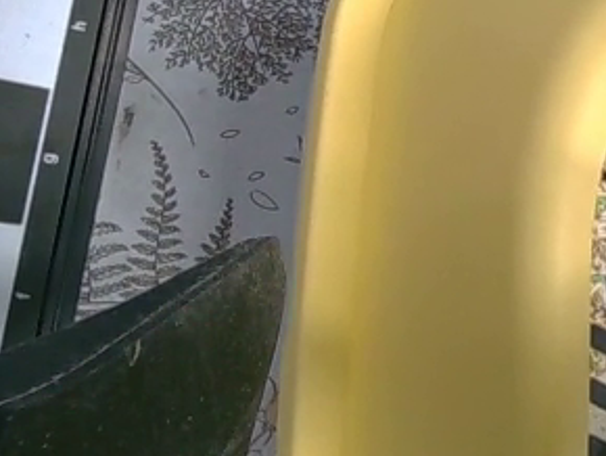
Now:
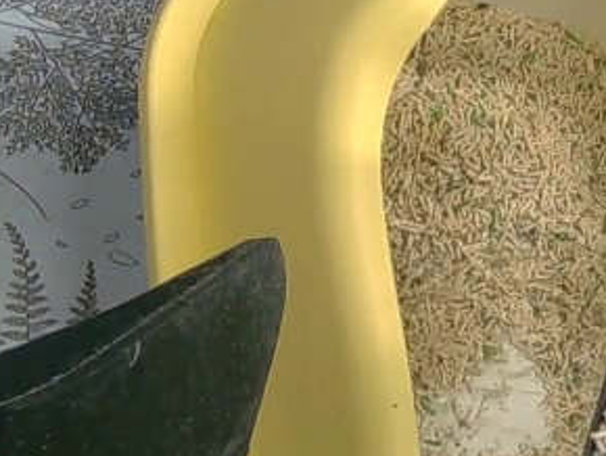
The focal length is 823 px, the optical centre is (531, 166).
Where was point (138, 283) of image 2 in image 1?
[275, 230]
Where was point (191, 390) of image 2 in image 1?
on the gripper
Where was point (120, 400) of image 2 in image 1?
on the gripper
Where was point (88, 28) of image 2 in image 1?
out of view
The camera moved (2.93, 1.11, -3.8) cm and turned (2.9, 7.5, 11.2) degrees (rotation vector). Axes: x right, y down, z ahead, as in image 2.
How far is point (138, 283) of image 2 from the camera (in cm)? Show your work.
Match in image 1: (275, 230)
Lens distortion: small
Corrected for the turn = (275, 230) rotated by (-2.9, -7.5, -11.2) degrees = (172, 339)
Parallax in y = 339 - 283 = 56 px
Pixels from centre = 339 - 166 = 173 px
Depth = (focal length * move down - pixels from centre * move ahead) / parallax = (823 * 1.11 - 173 * (-3.8)) / 56 = (913.53 - (-657.4)) / 56 = 1570.93 / 56 = 28.1 cm
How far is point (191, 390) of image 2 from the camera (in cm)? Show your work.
Match in image 1: it moves with the camera, so can't triangulate
Estimated depth ~ 11.0 cm
